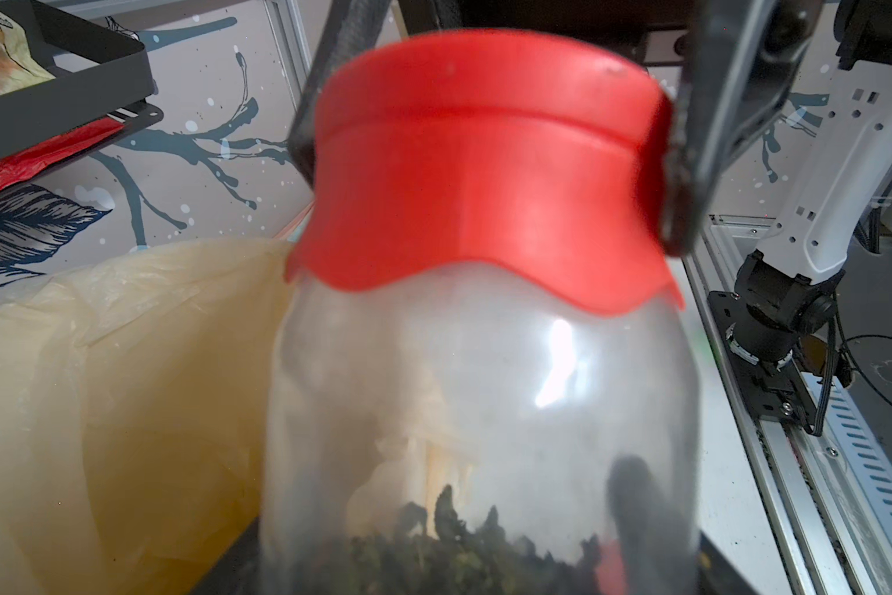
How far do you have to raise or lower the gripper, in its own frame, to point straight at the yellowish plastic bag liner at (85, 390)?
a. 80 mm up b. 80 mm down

b

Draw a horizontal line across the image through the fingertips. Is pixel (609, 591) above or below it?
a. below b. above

a

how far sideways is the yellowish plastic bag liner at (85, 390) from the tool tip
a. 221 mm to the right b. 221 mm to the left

b

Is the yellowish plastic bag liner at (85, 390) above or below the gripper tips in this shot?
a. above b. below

a

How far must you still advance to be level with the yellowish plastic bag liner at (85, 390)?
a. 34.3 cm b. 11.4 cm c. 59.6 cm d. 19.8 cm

b

